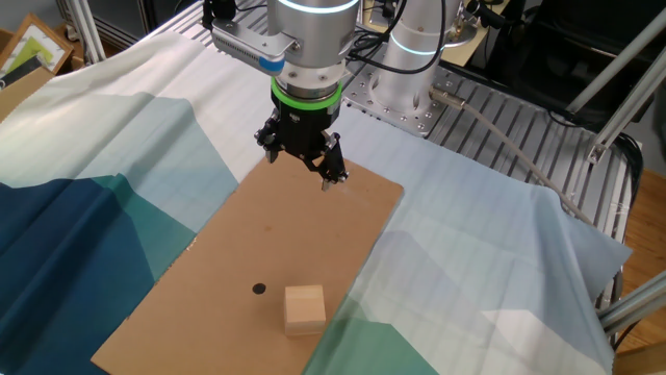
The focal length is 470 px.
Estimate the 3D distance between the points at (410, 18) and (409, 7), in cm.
2.0
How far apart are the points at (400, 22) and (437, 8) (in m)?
0.09
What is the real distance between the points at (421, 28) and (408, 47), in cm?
5.5
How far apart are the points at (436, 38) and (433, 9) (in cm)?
6.9
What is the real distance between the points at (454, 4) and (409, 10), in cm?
8.8
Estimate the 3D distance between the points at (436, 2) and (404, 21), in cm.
8.2
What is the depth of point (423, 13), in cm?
94.7
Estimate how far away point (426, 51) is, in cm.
101.5
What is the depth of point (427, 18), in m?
0.95
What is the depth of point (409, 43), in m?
1.01
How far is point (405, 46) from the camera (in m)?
1.02
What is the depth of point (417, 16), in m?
0.96
